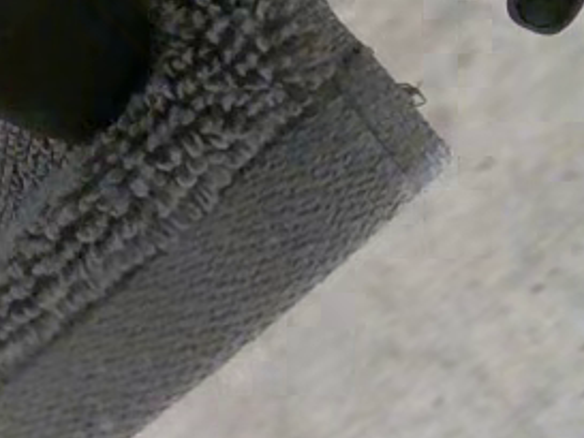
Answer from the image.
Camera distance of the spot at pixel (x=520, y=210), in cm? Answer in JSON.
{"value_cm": 62.4}
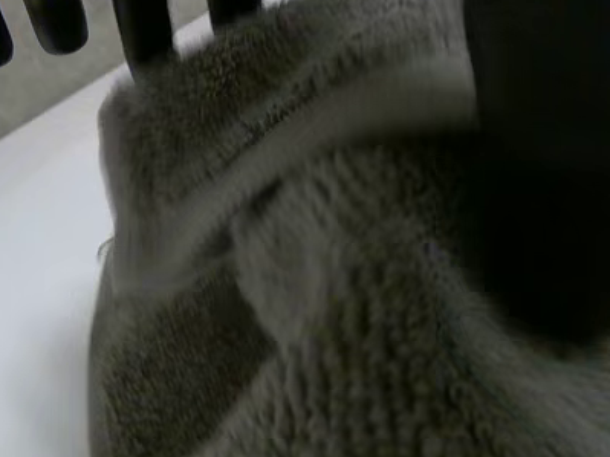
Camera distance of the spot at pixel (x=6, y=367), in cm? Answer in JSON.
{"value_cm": 26.7}
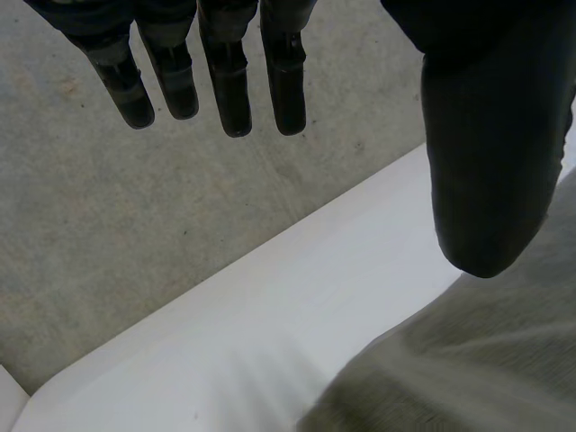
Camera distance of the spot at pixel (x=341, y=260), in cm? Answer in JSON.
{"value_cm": 49.5}
